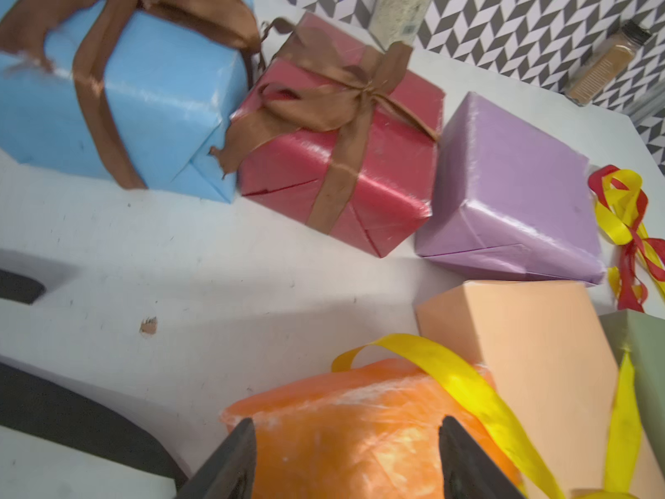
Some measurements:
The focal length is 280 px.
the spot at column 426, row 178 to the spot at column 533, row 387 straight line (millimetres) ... 144
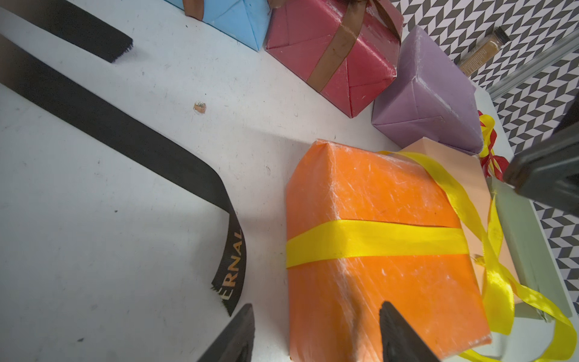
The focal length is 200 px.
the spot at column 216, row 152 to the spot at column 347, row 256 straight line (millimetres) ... 135
